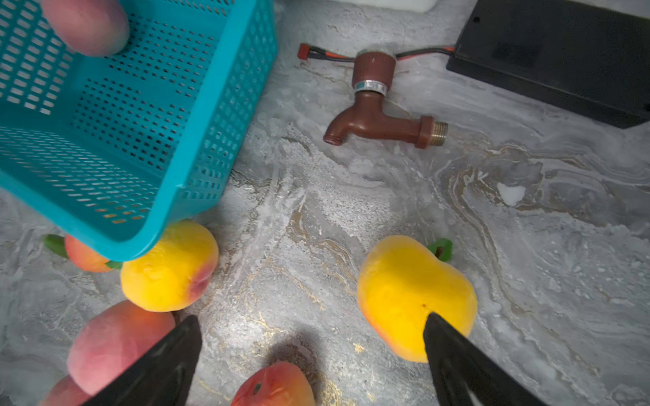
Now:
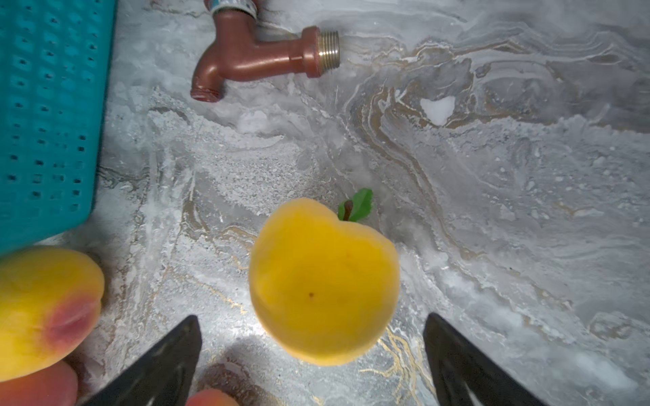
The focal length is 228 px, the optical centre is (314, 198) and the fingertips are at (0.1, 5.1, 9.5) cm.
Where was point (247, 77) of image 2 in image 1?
[370, 136]
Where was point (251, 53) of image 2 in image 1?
[379, 122]
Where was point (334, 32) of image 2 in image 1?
[445, 123]
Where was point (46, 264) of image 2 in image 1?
[198, 234]
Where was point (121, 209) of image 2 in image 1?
[241, 205]
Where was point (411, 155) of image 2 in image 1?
[483, 222]
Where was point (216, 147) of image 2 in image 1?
[328, 177]
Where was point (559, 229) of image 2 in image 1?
[596, 309]
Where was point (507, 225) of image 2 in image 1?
[553, 295]
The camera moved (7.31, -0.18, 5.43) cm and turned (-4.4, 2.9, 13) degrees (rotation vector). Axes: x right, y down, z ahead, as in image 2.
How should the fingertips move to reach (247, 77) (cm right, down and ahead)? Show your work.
Match in image 1: (370, 136)
Lens distortion: small
Corrected for the turn = (370, 136) rotated by (4.4, -2.9, -13) degrees = (342, 108)
Disparity in x = 342 - 247 = 95 px
Pixels from centre = 342 - 314 = 28 px
Depth = (focal length * move right - pixels from centre * move ahead) / disparity = (228 * 7.31 - 28 * 5.43) / 95 = (1666.68 - 152.04) / 95 = 1514.64 / 95 = 15.9 cm
Right of the camera: about -4.7 cm
Down from the camera: about -7.9 cm
Offset = (right, down, depth) - fingertips = (-4.7, -7.9, 15.9) - (0.1, 5.1, 9.5) = (-4.8, -13.0, 6.4) cm
Between the fingers? no
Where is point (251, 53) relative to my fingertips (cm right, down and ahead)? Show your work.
Match in image 1: (379, 122)
Lens distortion: small
Corrected for the turn = (379, 122) rotated by (4.4, -2.9, -13) degrees = (348, 91)
Disparity in x = 348 - 251 = 97 px
Pixels from centre = 348 - 314 = 34 px
Depth = (focal length * move right - pixels from centre * move ahead) / disparity = (228 * 7.31 - 34 * 5.43) / 97 = (1666.68 - 184.62) / 97 = 1482.06 / 97 = 15.3 cm
Right of the camera: about -4.3 cm
Down from the camera: about -9.1 cm
Offset = (right, down, depth) - fingertips = (-4.3, -9.1, 15.3) - (0.1, 5.1, 9.5) = (-4.4, -14.2, 5.8) cm
Between the fingers? no
